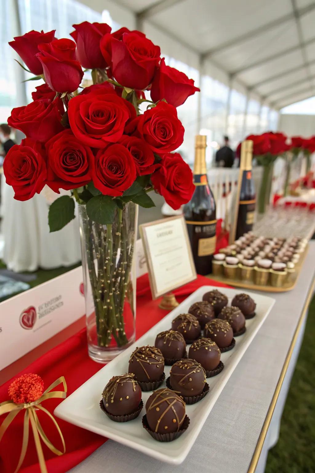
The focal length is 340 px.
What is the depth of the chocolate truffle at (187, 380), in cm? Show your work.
Edges: (187, 358), (187, 396)
Real size ≈ 5.9 cm
Apparent size = 396 - 358 = 38 px
Distance from the camera = focal length × real size / apparent size = 340 × 5.9 / 38 = 52.8 cm
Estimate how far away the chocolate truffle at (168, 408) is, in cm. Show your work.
Edges: (165, 388), (165, 433)
Real size ≈ 6.1 cm
Apparent size = 433 - 388 = 45 px
Distance from the camera = focal length × real size / apparent size = 340 × 6.1 / 45 = 46.1 cm
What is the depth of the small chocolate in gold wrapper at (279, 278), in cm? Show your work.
Edges: (279, 270), (279, 287)
Real size ≈ 5.3 cm
Apparent size = 287 - 270 = 17 px
Distance from the camera = focal length × real size / apparent size = 340 × 5.3 / 17 = 106.0 cm
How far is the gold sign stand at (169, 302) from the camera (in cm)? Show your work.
Edges: (159, 304), (178, 304)
Real size ≈ 5.1 cm
Apparent size = 178 - 159 = 19 px
Distance from the camera = focal length × real size / apparent size = 340 × 5.1 / 19 = 91.3 cm
